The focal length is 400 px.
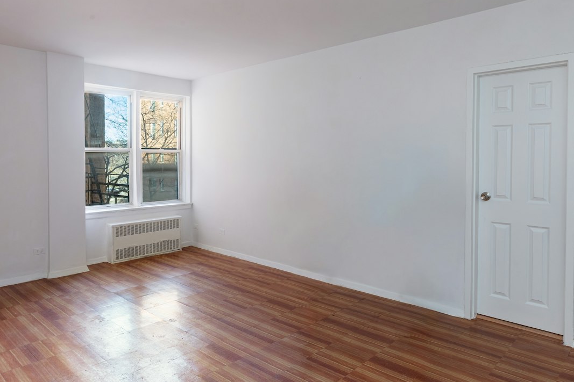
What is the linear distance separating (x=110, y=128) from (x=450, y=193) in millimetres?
4582

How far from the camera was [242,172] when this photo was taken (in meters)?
5.74

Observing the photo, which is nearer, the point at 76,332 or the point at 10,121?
the point at 76,332

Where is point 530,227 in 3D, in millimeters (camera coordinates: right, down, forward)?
(2046, 319, 3480)

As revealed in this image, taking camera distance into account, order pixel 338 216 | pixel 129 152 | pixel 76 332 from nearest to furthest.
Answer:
pixel 76 332 < pixel 338 216 < pixel 129 152

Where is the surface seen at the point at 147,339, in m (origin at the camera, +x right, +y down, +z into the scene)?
(-1.13, 1.20, 3.11)

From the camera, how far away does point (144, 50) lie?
4.61m

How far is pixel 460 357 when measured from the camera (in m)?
2.96

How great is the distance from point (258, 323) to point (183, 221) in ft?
11.0

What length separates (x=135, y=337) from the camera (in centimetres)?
312

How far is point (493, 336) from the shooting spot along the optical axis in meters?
3.35

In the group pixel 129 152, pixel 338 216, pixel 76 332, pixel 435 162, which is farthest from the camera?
pixel 129 152

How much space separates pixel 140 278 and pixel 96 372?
223 centimetres

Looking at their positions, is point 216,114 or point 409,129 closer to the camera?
point 409,129

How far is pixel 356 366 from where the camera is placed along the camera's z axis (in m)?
2.80

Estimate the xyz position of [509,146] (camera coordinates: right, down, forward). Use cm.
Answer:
(190, -37, 358)

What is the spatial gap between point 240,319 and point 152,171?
136 inches

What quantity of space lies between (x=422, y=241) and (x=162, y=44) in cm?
344

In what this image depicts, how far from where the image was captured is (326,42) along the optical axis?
442 cm

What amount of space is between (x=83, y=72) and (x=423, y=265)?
4639 millimetres

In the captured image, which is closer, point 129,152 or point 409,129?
point 409,129

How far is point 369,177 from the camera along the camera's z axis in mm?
4320

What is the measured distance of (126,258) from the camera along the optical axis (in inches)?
219
